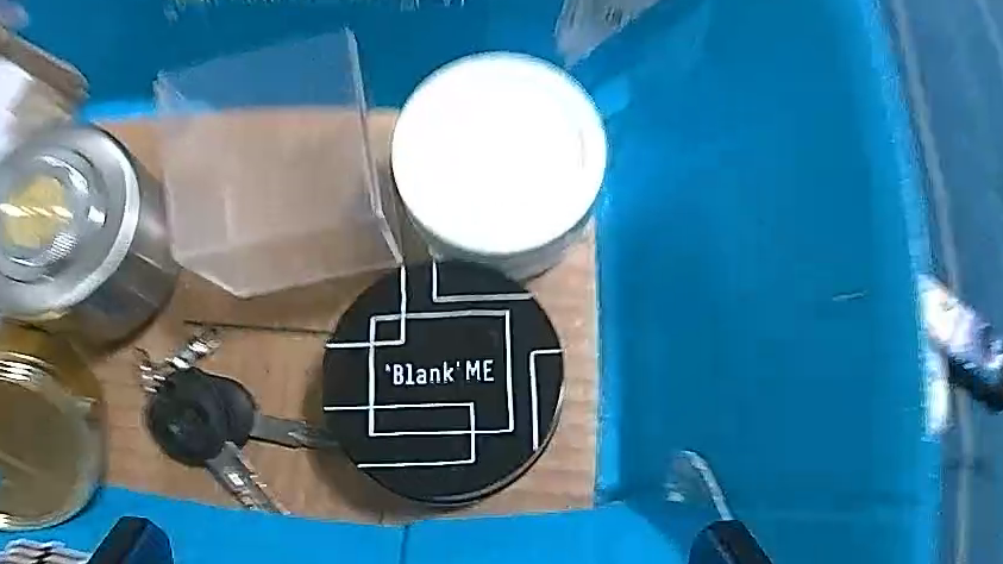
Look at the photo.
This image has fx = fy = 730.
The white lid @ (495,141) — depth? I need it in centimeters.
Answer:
22.4 cm
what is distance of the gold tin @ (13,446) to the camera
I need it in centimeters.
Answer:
20.6 cm
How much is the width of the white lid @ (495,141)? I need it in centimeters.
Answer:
6.7 cm
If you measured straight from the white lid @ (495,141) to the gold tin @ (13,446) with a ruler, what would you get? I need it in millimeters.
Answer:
182 mm
